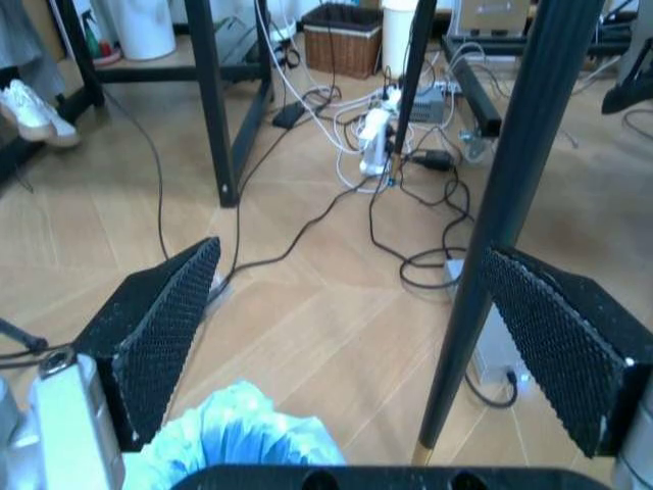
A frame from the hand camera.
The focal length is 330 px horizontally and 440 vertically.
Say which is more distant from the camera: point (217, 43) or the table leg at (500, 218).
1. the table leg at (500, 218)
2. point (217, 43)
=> 2.
